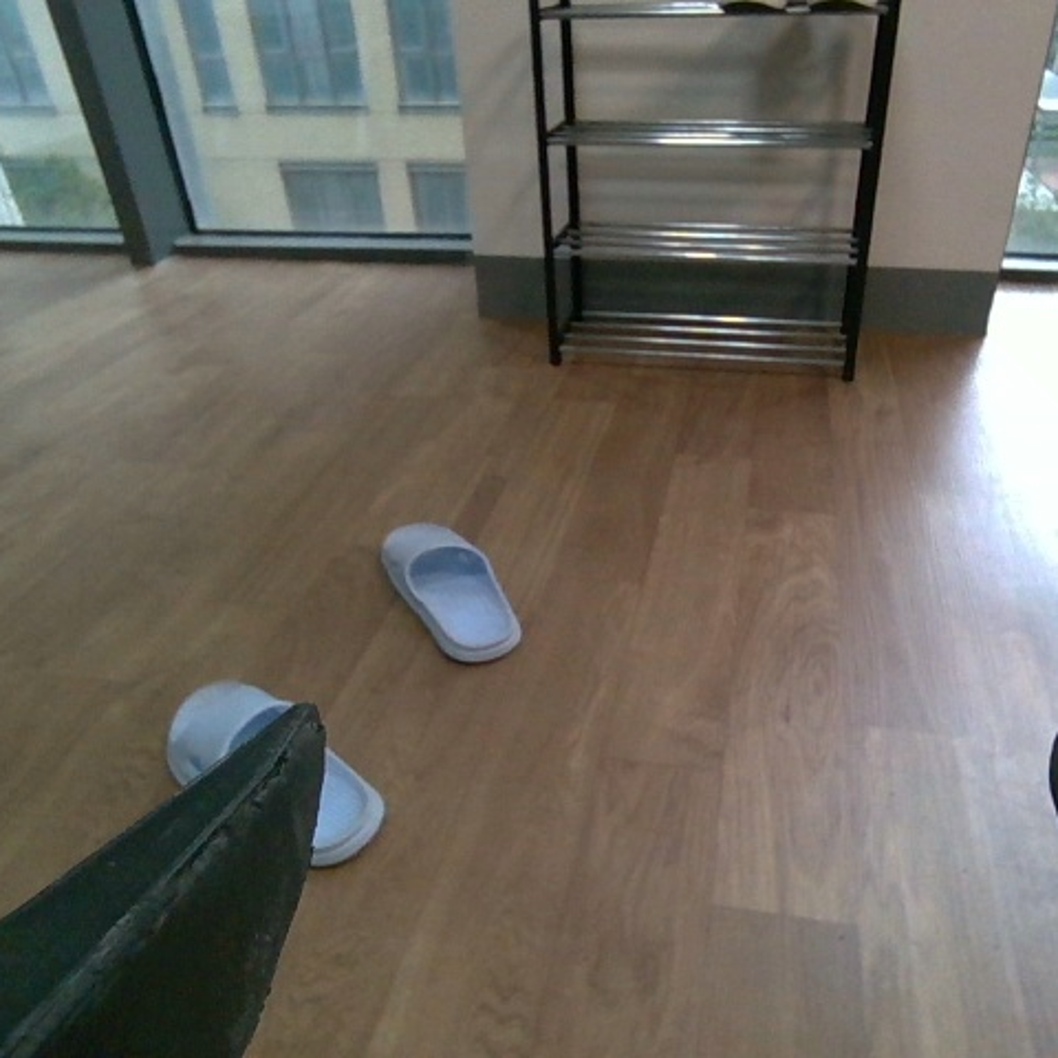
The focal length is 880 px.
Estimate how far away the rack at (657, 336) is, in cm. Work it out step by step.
Actual size: about 55.0 cm
Edge pixels: (541, 189), (876, 189)
Apparent size = 876 - 541 = 335 px
Distance = focal length * actual size / apparent size = 880 * 55.0 / 335 = 144.5 cm
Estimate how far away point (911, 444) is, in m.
1.31
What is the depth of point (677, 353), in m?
1.58
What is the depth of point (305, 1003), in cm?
60.4
